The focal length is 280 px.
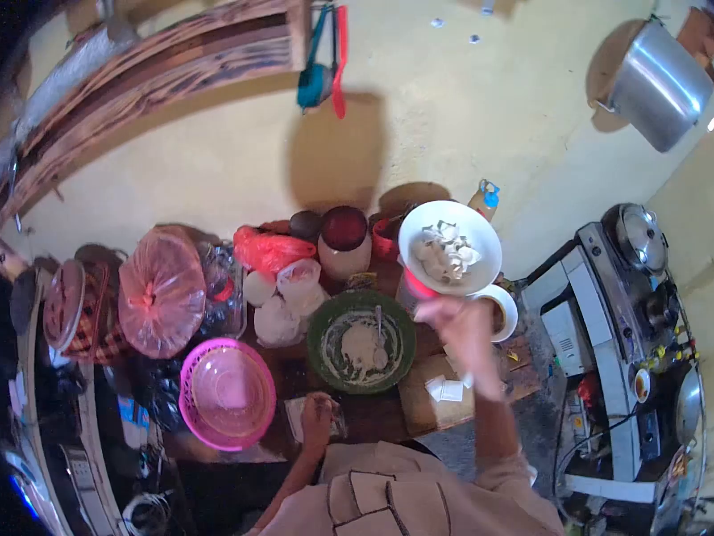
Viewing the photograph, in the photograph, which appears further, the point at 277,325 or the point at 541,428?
the point at 541,428

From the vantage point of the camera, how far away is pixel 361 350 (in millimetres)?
657

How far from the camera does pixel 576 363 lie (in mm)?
1153

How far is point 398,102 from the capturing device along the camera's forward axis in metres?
0.445

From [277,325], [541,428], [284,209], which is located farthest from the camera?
[541,428]

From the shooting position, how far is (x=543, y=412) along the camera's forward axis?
1258mm

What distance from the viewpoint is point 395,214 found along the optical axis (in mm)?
739

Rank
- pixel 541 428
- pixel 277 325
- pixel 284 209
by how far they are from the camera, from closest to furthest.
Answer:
pixel 277 325
pixel 284 209
pixel 541 428

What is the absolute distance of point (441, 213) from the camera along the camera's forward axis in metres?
0.511

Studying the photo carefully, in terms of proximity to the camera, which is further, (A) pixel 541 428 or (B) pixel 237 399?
(A) pixel 541 428

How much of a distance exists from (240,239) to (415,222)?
42.9 cm

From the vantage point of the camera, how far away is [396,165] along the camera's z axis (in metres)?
0.604

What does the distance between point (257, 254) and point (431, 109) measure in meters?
0.483

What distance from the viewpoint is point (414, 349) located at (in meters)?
0.620

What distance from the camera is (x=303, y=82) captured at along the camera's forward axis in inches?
14.63

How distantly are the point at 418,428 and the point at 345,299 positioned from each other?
0.370 m

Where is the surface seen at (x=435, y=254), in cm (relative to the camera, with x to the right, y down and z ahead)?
(14.3, -2.6, 49.2)

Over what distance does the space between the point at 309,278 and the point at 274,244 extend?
0.111 metres

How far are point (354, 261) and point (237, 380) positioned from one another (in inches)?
16.42

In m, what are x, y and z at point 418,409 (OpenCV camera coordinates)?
(0.139, 0.336, 0.580)

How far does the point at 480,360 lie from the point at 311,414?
31.6 cm

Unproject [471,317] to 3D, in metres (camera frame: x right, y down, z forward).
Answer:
(0.135, 0.059, 0.303)
